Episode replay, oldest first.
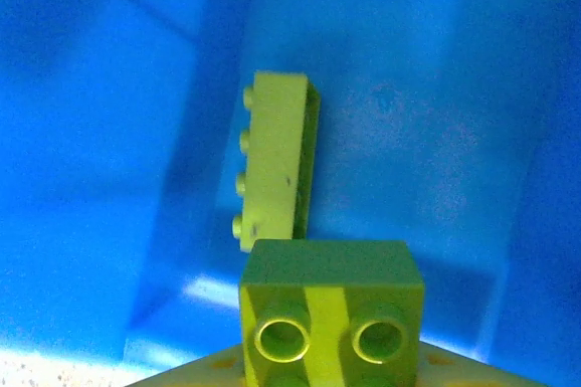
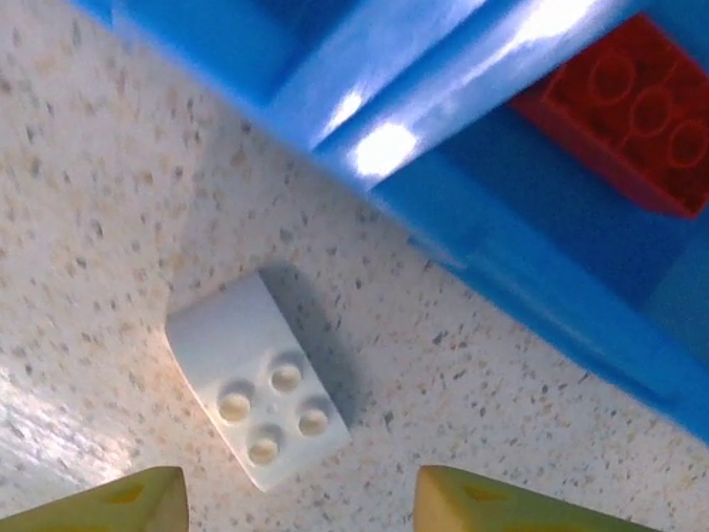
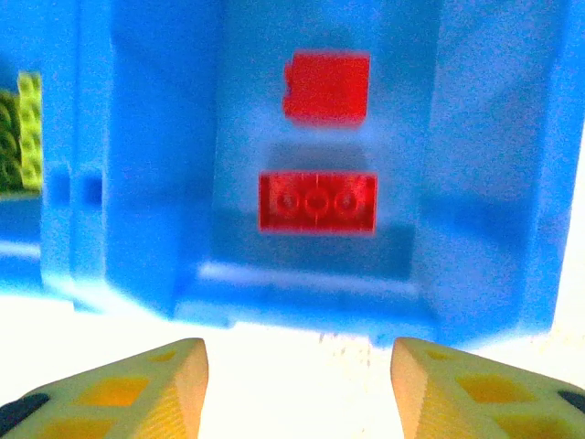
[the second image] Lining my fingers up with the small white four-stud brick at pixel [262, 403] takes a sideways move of 1.0 cm left.
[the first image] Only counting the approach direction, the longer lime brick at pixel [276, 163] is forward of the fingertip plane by 6.7 cm.
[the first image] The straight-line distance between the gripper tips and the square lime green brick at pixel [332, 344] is 2.7 cm.
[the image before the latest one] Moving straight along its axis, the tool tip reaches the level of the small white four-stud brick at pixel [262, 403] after 5.6 cm.
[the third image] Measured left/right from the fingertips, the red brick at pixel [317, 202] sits 1.1 cm right.
